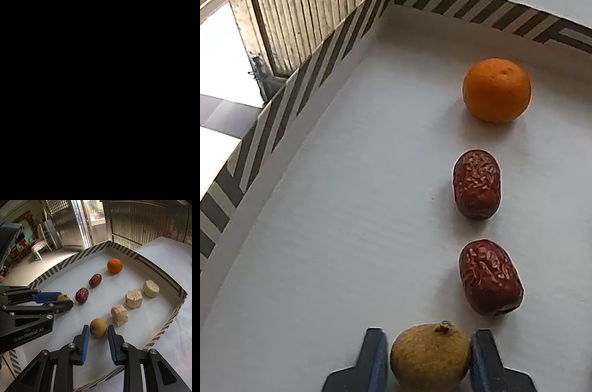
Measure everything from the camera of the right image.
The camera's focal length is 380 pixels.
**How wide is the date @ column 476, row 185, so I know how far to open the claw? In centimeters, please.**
1.9 centimeters

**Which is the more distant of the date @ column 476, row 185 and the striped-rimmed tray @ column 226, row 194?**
The date

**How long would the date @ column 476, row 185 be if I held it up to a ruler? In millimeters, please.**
29 millimeters

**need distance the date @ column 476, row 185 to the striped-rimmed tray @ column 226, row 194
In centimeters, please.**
9.2 centimeters

